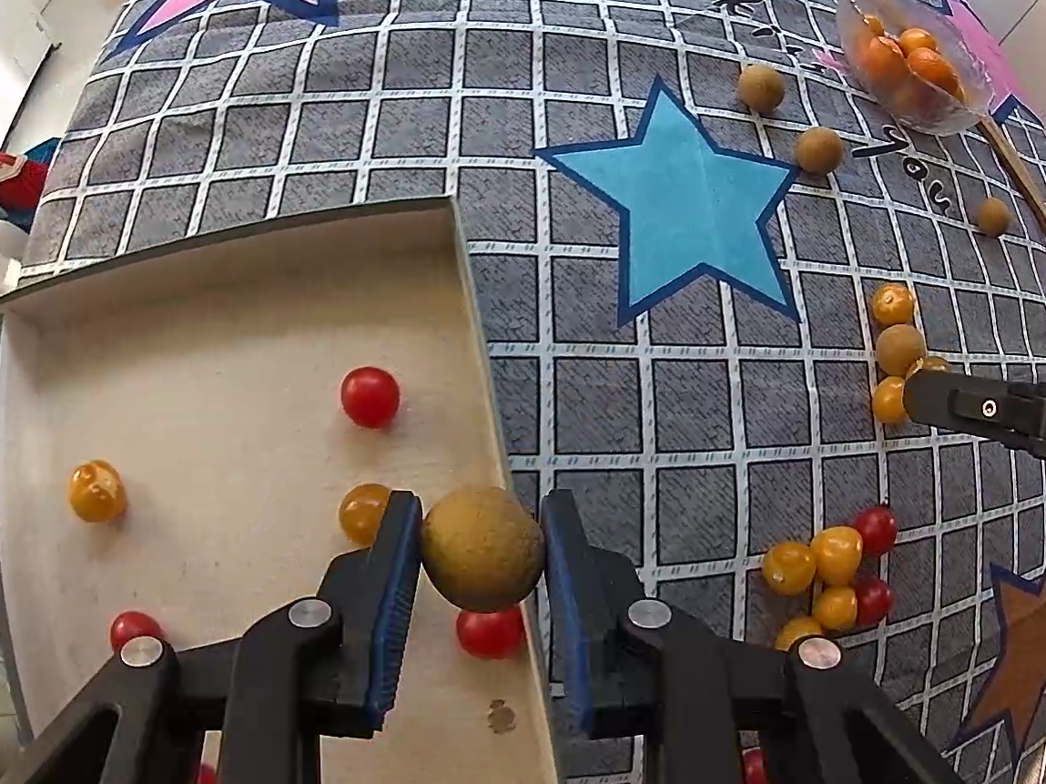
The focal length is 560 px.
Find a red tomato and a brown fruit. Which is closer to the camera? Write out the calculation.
Red tomato: pixel (367, 392), depth: about 19.0 cm
Brown fruit: pixel (761, 87), depth: about 23.9 cm
Depths: 19.0 < 23.9
Closer to the camera: red tomato
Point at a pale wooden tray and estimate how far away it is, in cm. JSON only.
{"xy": [195, 362], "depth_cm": 20.9}
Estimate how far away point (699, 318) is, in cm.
22.3
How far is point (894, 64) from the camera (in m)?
0.22
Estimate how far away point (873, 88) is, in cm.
25.3
